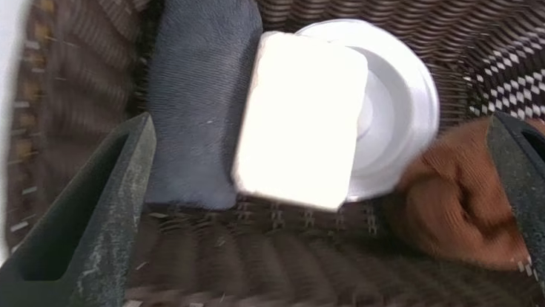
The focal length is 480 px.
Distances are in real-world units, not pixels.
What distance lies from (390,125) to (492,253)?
0.328ft

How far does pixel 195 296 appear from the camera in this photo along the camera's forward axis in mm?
198

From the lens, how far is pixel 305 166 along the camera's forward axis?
259 millimetres

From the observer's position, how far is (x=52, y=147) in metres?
0.201

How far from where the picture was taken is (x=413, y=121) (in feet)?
0.900

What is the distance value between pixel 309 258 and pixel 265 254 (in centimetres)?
2.5

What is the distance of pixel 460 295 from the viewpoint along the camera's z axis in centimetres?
24.3

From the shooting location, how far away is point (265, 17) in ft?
0.968

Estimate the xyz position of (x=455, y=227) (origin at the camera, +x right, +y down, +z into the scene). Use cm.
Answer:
(8.0, 3.2, 20.7)

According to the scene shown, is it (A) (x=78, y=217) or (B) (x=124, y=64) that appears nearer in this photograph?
(A) (x=78, y=217)

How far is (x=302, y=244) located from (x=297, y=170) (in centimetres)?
5.1

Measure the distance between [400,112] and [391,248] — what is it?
86mm

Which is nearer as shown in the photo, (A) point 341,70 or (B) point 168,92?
(B) point 168,92

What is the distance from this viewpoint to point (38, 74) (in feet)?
0.631

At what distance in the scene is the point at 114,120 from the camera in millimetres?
272

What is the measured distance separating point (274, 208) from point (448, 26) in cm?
15.9

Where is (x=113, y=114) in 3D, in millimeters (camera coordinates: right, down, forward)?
(-89, -22, 269)

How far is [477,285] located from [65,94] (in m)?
0.230

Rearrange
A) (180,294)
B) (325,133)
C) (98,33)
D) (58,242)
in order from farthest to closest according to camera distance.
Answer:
(325,133), (98,33), (180,294), (58,242)

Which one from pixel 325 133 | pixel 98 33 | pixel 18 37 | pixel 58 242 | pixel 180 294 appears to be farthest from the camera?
pixel 18 37

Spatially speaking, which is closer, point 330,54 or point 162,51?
point 162,51

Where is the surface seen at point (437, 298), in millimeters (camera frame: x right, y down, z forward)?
(81, 71, 235)

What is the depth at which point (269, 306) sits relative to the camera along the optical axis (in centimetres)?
20.3
